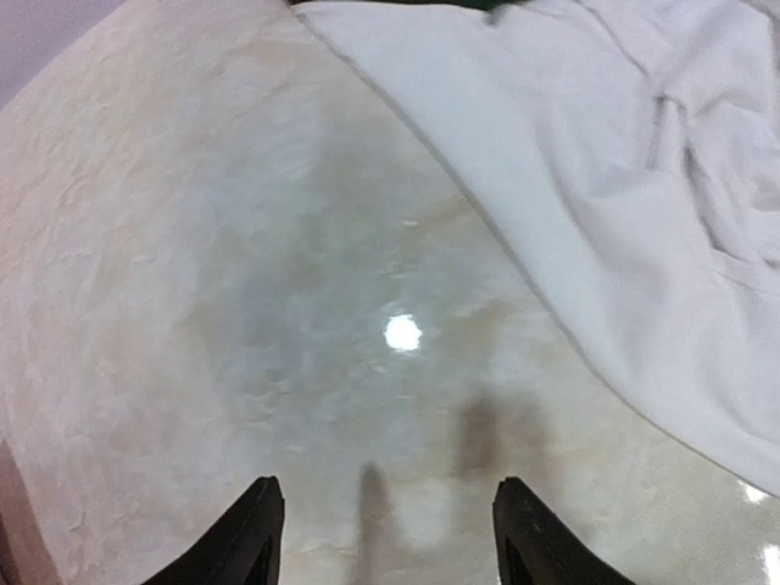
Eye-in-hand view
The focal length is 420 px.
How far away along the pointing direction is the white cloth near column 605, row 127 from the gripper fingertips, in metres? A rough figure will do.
0.15

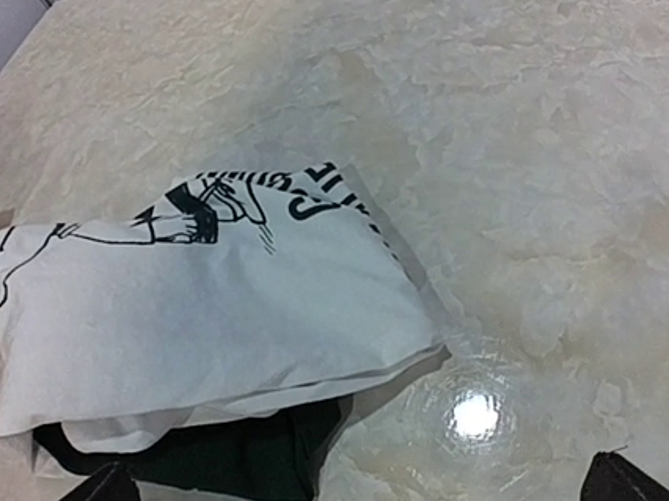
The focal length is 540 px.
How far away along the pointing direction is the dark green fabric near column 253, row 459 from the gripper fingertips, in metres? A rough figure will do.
0.11

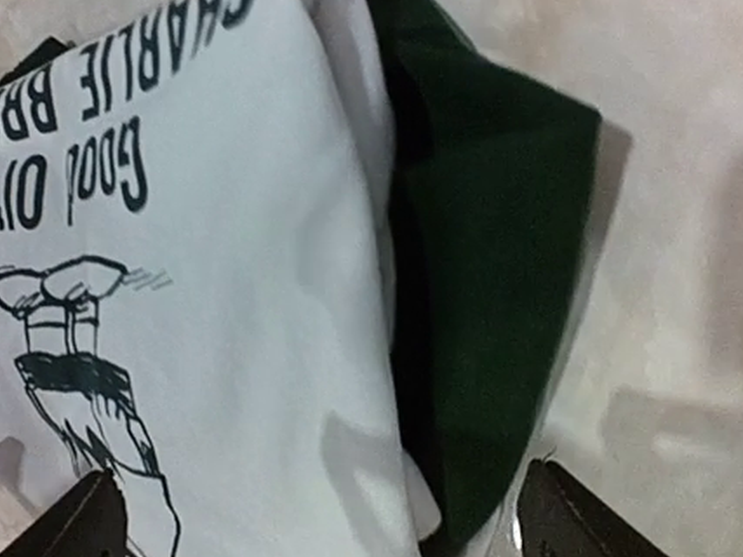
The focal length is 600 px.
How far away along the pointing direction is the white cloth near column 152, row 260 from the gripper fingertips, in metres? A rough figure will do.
0.08

